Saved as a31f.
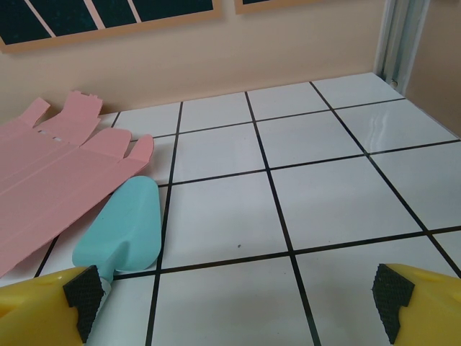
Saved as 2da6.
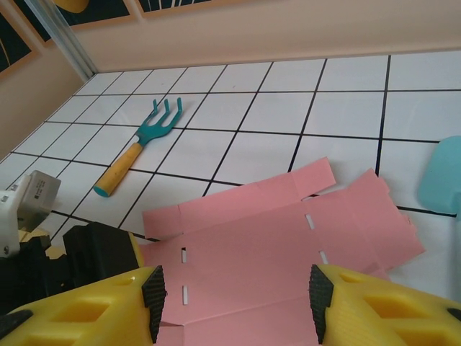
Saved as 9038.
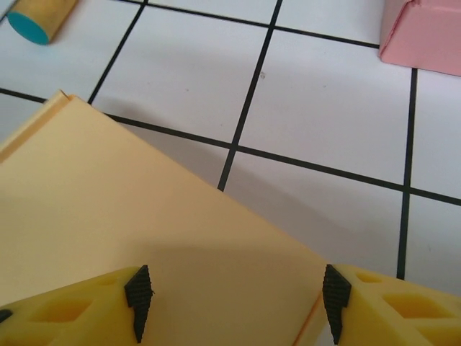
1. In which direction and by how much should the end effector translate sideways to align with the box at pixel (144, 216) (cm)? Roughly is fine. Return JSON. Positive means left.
{"left_cm": 4}
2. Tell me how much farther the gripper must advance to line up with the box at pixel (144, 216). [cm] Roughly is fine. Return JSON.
{"value_cm": 3}
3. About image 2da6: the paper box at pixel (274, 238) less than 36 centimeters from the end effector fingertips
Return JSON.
{"value": true}
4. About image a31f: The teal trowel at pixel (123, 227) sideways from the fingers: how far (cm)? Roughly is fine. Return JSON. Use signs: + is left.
{"left_cm": 9}
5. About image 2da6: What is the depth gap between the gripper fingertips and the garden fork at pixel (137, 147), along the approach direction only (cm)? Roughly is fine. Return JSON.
{"value_cm": 37}
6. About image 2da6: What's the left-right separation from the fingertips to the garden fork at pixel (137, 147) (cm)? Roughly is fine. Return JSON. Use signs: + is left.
{"left_cm": 15}
